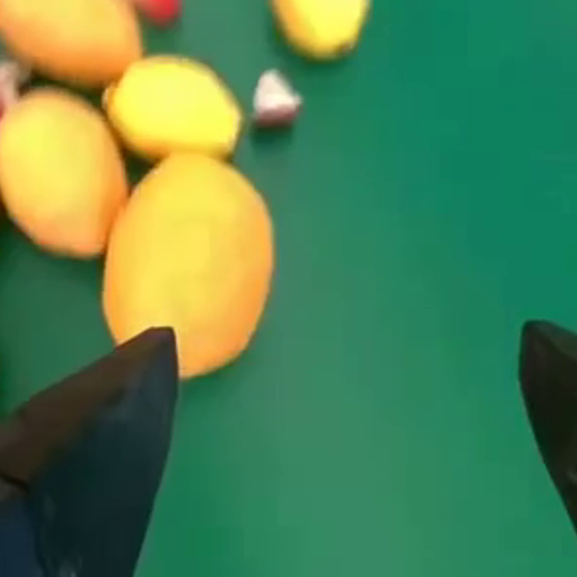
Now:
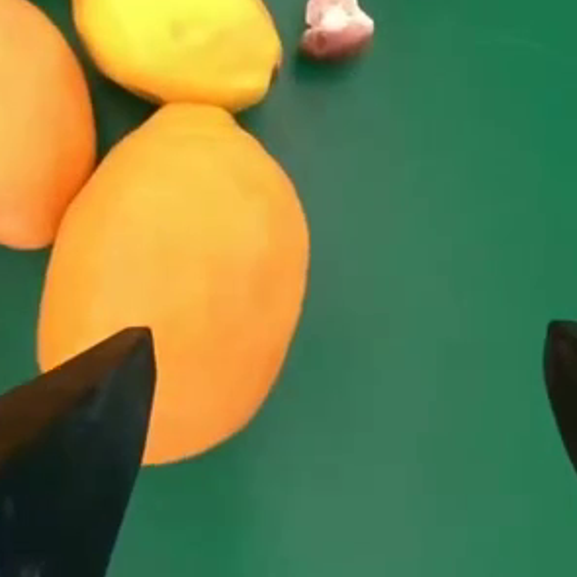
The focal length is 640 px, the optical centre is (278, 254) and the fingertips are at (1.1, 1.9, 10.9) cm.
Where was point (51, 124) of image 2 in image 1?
[101, 174]
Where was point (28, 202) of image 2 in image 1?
[89, 223]
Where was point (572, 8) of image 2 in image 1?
[432, 88]
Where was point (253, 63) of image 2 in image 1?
[225, 126]
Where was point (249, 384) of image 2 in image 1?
[242, 318]
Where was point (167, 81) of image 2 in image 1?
[171, 142]
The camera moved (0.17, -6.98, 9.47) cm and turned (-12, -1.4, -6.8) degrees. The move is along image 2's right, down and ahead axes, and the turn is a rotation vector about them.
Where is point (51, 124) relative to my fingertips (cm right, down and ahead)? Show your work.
Same point in image 1: (101, 174)
Lens distortion: small
Corrected for the turn = (101, 174) rotated by (12, 1.4, 6.8) degrees = (128, 12)
Disparity in y = 12 - 124 = -112 px
Pixels from centre = 12 - 254 = -242 px
Depth = (focal length * move down - pixels from centre * move ahead) / disparity = (640 * (-6.98) - (-242) * 9.47) / (-112) = (-4467.2 - (-2291.74)) / (-112) = -2175.46 / (-112) = 19.4 cm
Right of the camera = (x - centre x) * depth / focal length = (51 - 278) * 19.4 / 640 = -6.9 cm
Down from the camera = (y - centre y) * depth / focal length = (124 - 254) * 19.4 / 640 = -3.9 cm
Offset = (right, down, depth) - fingertips = (-6.9, -3.9, 19.4) - (1.1, 1.9, 10.9) = (-8.0, -5.8, 8.5) cm
Would the fingertips close on that exact spot? no
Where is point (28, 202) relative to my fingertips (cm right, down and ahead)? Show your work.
Same point in image 1: (89, 223)
Lens distortion: small
Corrected for the turn = (89, 223) rotated by (12, 1.4, 6.8) degrees = (113, 64)
Disparity in y = 64 - 202 = -138 px
Pixels from centre = 64 - 254 = -190 px
Depth = (focal length * move down - pixels from centre * move ahead) / disparity = (640 * (-6.98) - (-190) * 9.47) / (-138) = (-4467.2 - (-1799.3)) / (-138) = -2667.9 / (-138) = 19.3 cm
Right of the camera = (x - centre x) * depth / focal length = (28 - 278) * 19.3 / 640 = -7.5 cm
Down from the camera = (y - centre y) * depth / focal length = (202 - 254) * 19.3 / 640 = -1.6 cm
Offset = (right, down, depth) - fingertips = (-7.5, -1.6, 19.3) - (1.1, 1.9, 10.9) = (-8.6, -3.5, 8.4) cm
Would the fingertips close on that exact spot? no
